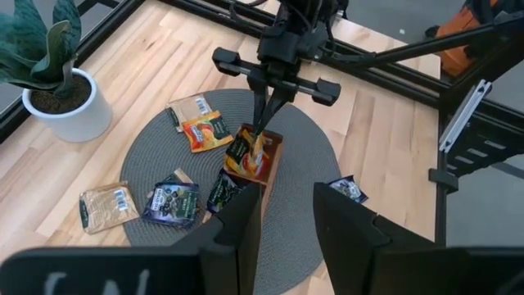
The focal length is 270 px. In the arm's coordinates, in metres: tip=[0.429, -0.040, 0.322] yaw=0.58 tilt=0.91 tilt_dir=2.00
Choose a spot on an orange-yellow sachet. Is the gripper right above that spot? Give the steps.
Orange-yellow sachet: pixel (248, 157)
Where the gripper would land: (230, 277)
Offset right in the picture ≈ 0.014 m
Offset up in the picture ≈ 0.165 m
Picture right, in the arm's axes = (cos(yaw), sin(yaw)) = (cos(0.58), sin(0.58)) = (0.836, 0.548)
Picture up, in the arm's axes = (-sin(yaw), cos(yaw)) = (-0.548, 0.836)
Move = offset right · picture right + offset up · picture up = 0.014 · (0.836, 0.548) + 0.165 · (-0.548, 0.836) = (-0.079, 0.146) m
New position = tip + move = (0.429, -0.040) + (-0.079, 0.146) = (0.350, 0.106) m
Length of the move = √((-0.079)² + 0.146²) = 0.166 m
Lined up (within 0.02 m)? 0.166 ≥ 0.02, so no
